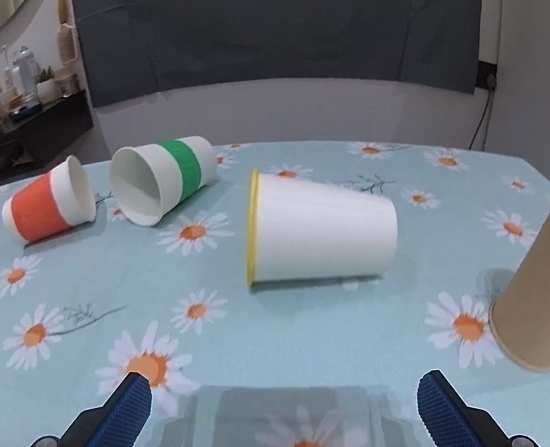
- Say which is more distant from the camera: the spot at pixel (12, 133) or the orange-banded cup.
- The spot at pixel (12, 133).
- How far is the spot at pixel (154, 39) located from the spot at pixel (184, 376)? Roughly is fine.
- 93 cm.
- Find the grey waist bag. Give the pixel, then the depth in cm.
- I can't answer that: there isn't a grey waist bag in the photo.
- Looking at this photo, what's the depth of the spot at pixel (220, 29)? Roughly is fine.
- 80 cm.
- Where in the image do you see the yellow-rimmed white cup, and how far from the camera (in cm)?
- (320, 235), 19 cm
